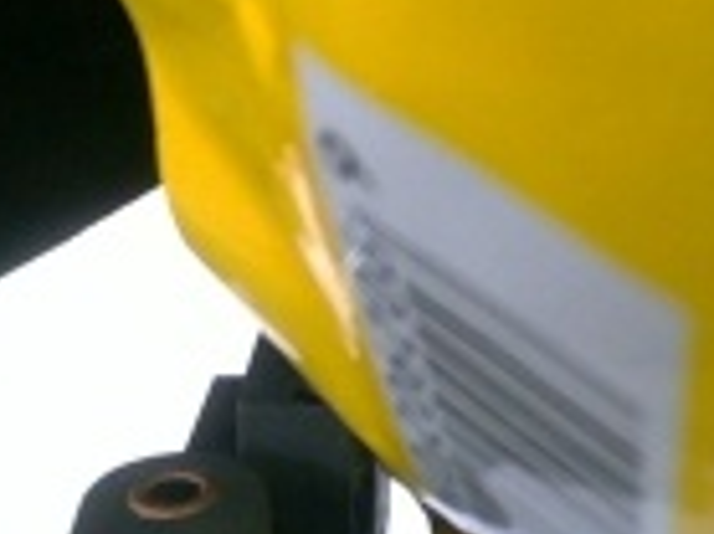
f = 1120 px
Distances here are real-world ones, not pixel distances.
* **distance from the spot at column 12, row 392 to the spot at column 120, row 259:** 5.2 cm
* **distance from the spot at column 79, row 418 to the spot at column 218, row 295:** 5.0 cm
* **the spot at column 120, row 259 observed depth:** 34.9 cm
